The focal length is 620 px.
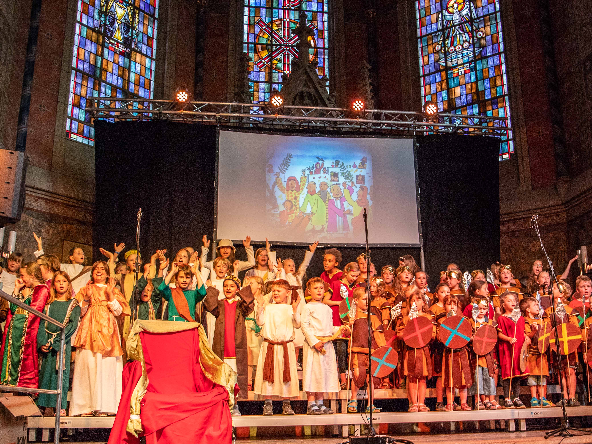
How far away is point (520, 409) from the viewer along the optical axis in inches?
277

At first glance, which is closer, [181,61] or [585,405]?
[585,405]

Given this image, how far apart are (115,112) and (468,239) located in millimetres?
7931

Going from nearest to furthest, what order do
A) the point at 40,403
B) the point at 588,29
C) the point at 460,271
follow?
the point at 40,403 → the point at 460,271 → the point at 588,29

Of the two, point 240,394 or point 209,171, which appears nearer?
point 240,394

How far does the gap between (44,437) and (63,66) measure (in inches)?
353

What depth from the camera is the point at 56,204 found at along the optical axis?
12.8m

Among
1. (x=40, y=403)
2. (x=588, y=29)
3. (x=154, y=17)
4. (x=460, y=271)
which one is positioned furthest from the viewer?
(x=154, y=17)

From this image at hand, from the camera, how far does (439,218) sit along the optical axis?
1317 centimetres

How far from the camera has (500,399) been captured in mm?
8410

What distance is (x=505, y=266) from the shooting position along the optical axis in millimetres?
10017

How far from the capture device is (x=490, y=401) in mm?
7450

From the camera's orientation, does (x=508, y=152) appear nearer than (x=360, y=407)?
No

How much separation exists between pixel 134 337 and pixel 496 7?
14.2 meters

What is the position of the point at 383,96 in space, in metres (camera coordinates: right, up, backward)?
(2.34, 3.37, -16.69)

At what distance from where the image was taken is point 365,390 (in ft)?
23.7

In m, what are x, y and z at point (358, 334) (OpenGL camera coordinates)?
(0.75, -1.35, -7.44)

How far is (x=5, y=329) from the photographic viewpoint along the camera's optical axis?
23.0 feet

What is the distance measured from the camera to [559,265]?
1323 centimetres

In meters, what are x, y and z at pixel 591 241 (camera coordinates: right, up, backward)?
(5.98, -0.40, -12.45)

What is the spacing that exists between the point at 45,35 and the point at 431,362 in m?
10.8

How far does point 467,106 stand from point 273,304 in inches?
397

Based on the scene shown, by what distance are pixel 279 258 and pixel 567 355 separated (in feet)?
20.8
